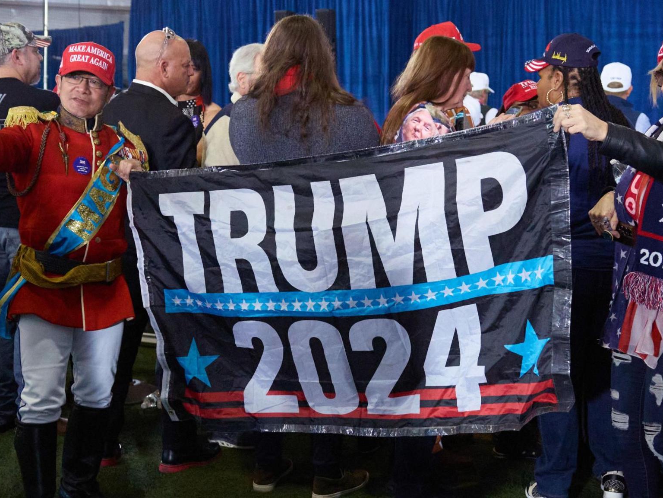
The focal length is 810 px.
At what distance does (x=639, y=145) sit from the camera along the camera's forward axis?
2194mm

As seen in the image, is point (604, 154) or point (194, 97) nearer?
point (604, 154)

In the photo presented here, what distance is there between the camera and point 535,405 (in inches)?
100

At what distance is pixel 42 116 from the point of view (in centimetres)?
278

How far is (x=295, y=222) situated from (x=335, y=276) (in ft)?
0.77

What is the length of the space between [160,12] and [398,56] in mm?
2824

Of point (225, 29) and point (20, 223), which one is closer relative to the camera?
point (20, 223)

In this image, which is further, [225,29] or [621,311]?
[225,29]

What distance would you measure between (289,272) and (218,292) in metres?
0.28

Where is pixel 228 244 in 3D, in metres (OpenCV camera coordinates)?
(-0.37, -0.02, 2.88)

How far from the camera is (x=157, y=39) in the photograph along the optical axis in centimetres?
338

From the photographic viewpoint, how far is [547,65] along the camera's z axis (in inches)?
118

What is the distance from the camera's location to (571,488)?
10.8 feet

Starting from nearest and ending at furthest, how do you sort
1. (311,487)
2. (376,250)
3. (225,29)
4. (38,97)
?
(376,250)
(311,487)
(38,97)
(225,29)

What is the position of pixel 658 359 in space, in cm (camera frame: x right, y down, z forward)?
(100, 34, 246)

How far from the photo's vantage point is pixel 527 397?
2.55 meters

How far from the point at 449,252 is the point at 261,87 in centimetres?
92

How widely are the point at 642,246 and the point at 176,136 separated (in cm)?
179

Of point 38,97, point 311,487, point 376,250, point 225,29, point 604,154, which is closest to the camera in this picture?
point 604,154

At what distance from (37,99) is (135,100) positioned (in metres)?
0.89

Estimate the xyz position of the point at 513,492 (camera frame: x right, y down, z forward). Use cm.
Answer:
(72, 97, 322)

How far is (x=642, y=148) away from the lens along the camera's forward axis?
2192 millimetres

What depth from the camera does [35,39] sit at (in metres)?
4.18
